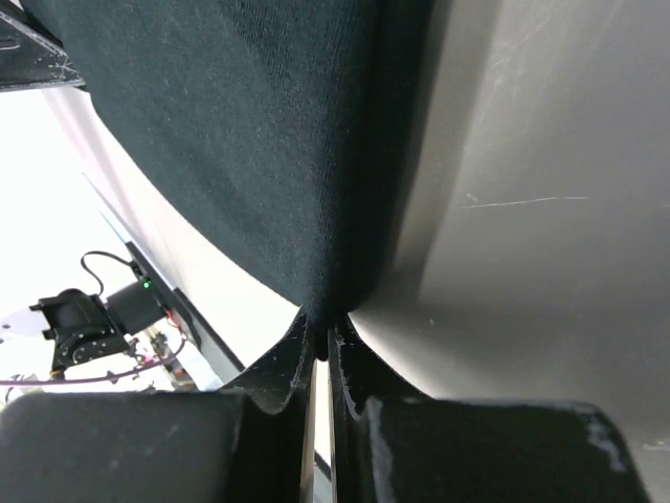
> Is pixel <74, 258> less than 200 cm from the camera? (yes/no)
Yes
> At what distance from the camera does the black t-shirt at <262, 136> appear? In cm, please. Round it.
About 11 cm
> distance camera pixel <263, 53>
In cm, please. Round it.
About 9 cm
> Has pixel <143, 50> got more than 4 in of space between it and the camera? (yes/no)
Yes
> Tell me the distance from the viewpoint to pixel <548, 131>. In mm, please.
About 63 mm
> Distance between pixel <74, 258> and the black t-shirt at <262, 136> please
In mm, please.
About 832 mm
